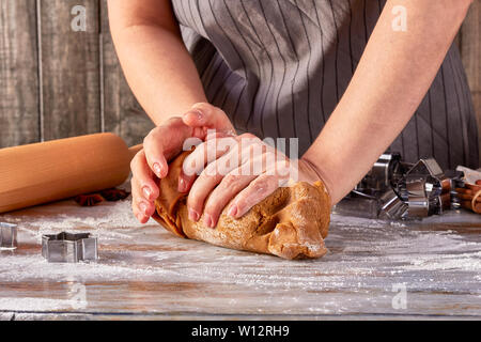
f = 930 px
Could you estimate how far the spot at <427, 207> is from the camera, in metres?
Approximately 1.396 m
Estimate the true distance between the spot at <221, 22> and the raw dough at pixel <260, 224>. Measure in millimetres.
Approximately 494 mm
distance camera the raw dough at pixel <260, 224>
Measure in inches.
Approximately 46.9 in
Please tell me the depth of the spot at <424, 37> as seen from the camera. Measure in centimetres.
Approximately 127.6 cm
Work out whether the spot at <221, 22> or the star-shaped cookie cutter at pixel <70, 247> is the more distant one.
The spot at <221, 22>
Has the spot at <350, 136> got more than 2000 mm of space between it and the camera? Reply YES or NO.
NO
